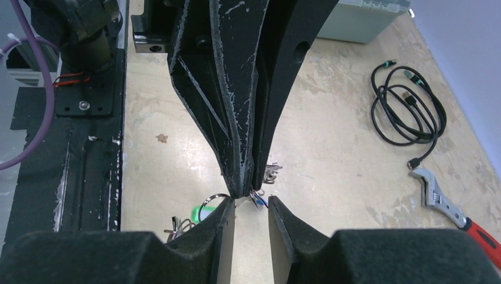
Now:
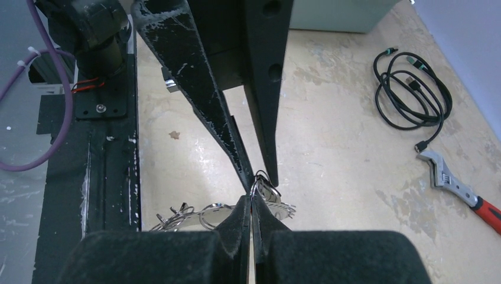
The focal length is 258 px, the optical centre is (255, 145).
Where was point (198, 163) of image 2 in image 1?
[185, 170]
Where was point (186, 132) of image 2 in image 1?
[175, 135]
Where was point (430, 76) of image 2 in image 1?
[426, 92]
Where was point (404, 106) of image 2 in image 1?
[400, 121]
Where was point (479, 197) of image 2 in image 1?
[468, 219]
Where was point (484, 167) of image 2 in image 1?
[474, 187]
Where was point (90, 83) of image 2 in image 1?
[74, 78]
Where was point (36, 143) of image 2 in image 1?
[9, 139]
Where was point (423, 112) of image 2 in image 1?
[417, 128]
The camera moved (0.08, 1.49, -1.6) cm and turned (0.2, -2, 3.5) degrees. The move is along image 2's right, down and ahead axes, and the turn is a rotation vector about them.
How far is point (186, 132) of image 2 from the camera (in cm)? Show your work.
Match in image 1: (175, 135)
Lens distortion: small
With the camera's turn undone = (175, 135) rotated by (-0.2, 2, -3.5) degrees = (184, 141)
Parallax in y = 141 - 132 = 9 px, too small to triangulate
Depth ≈ 40.4 cm
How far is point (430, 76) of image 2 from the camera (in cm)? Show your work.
Match in image 1: (426, 92)
Lens distortion: small
With the camera's turn undone = (426, 92) rotated by (-0.2, 2, -3.5) degrees = (435, 81)
Parallax in x = 435 - 430 = 5 px, too small to triangulate
Depth ≈ 57.6 cm
